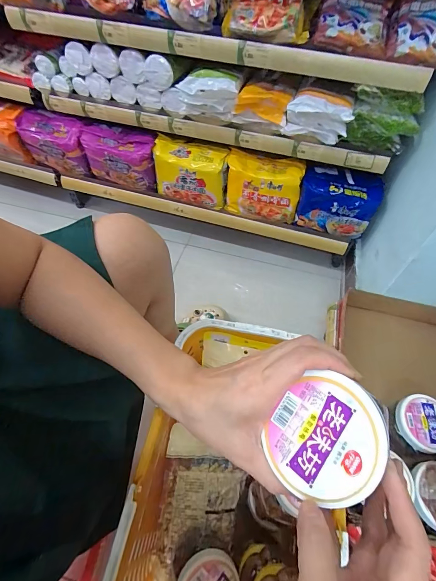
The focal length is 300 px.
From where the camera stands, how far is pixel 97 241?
0.357m

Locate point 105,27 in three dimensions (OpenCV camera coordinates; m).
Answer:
(-0.224, -0.527, 0.587)

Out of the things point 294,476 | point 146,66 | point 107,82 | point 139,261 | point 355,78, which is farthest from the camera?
point 107,82

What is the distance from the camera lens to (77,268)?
0.315 meters

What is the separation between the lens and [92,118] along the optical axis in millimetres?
791

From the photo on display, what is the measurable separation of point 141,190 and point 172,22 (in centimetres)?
41.4

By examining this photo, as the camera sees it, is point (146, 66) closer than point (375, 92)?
No

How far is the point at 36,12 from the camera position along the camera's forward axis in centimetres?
60.0

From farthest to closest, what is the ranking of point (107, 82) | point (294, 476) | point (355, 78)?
1. point (107, 82)
2. point (355, 78)
3. point (294, 476)

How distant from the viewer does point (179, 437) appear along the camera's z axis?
1.816 feet

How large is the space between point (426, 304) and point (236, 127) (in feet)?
1.956

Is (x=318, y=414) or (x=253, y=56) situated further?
(x=253, y=56)

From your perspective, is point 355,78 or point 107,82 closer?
point 355,78

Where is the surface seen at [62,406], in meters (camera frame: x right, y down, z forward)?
(-0.183, 0.136, 0.377)

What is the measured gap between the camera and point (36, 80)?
0.734 meters

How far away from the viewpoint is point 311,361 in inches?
8.87

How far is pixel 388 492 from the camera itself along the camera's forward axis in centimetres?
19.8

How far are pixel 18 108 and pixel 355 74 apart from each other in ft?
2.872

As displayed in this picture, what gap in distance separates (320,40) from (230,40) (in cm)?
16.9

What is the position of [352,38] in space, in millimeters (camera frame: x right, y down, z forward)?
(244, -458, 512)

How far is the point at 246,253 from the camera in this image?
978 millimetres

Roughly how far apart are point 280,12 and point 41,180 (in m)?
0.821

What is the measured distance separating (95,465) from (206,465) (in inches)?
8.91
